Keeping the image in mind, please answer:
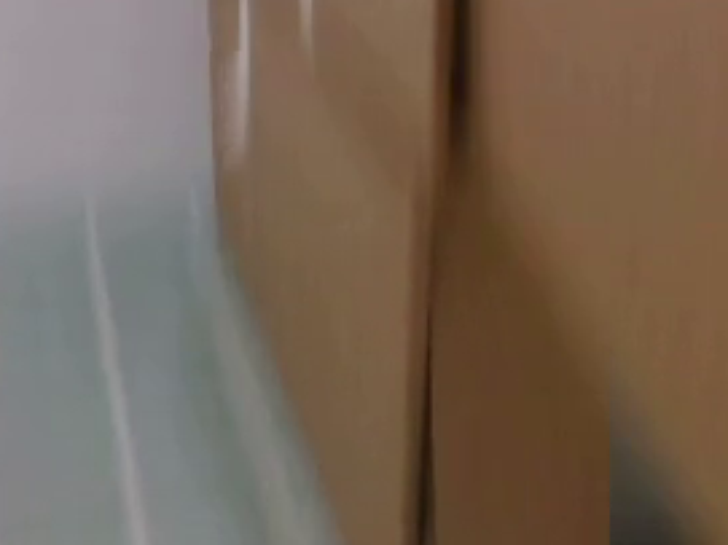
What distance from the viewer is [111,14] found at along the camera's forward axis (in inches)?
28.02

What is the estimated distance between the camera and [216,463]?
0.567 metres

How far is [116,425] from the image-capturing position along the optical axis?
59.1cm

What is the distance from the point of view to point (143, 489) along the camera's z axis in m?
0.550

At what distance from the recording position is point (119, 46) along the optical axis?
718 millimetres

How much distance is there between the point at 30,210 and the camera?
74.1cm

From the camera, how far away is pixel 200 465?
0.565 metres

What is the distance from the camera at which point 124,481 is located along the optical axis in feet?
1.823

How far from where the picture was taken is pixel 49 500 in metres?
0.545
